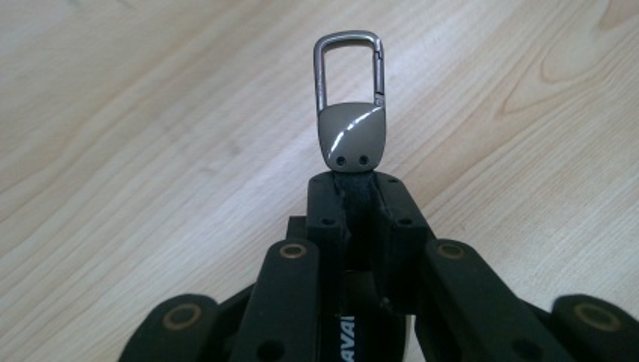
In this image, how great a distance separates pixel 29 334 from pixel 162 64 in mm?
142

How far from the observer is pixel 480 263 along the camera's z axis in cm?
6.9

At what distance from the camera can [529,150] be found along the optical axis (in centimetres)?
16.1

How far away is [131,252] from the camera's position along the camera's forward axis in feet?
0.51

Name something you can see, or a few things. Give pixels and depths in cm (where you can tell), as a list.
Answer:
- grey metal snap clip [350,113]
- black strap [357,205]: 10.4 cm

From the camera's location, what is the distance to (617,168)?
0.525 feet

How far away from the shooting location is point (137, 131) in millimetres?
160

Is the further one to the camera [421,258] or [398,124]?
[398,124]

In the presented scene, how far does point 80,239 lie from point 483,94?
0.686 feet

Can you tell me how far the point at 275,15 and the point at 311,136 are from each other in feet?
0.21

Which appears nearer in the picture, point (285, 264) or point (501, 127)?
point (285, 264)

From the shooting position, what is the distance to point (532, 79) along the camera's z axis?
0.540 ft

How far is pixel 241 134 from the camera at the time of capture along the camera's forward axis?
6.33 inches

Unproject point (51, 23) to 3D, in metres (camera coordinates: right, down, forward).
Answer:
(-0.136, -0.080, 0.165)

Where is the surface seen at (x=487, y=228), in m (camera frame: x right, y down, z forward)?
(0.081, 0.023, 0.157)

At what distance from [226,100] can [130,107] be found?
4.8cm

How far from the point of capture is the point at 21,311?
15.2 centimetres
